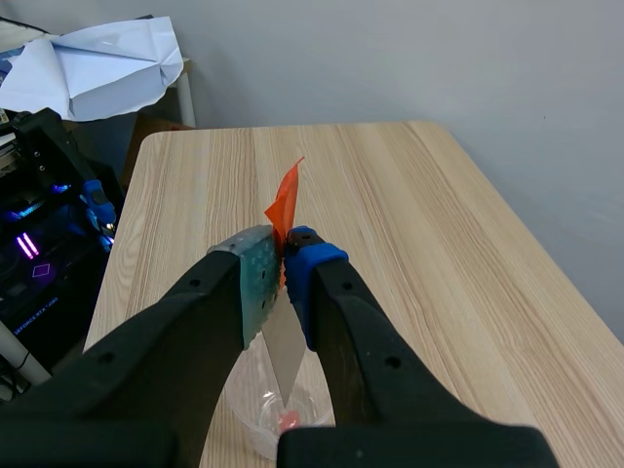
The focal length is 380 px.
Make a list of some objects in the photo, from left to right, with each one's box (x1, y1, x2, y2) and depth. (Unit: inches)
white paper sheet: [0, 18, 183, 122]; 28.8 in
clear plastic cup: [225, 332, 333, 460]; 15.0 in
red candy: [279, 410, 300, 432]; 14.2 in

